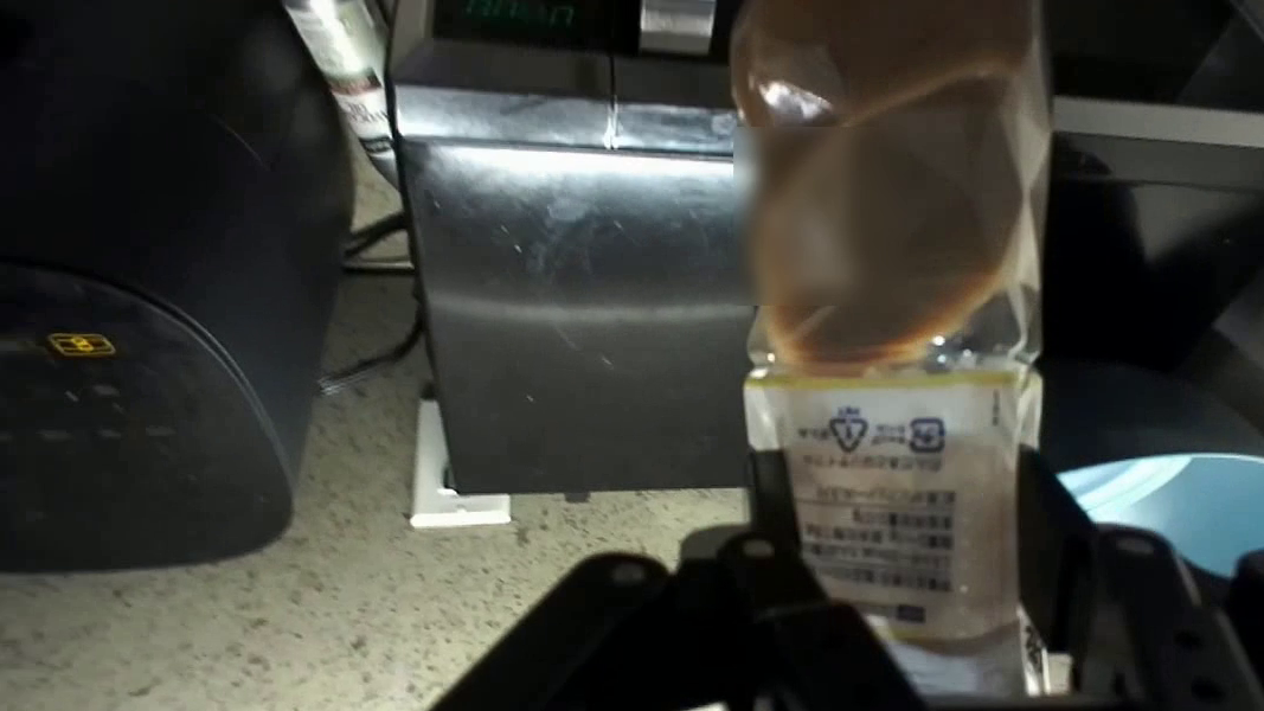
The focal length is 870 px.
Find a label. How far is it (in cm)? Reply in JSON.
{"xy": [903, 442], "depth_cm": 15.7}
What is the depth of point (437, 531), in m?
0.66
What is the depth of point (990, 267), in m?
0.16
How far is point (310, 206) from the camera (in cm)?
56.6
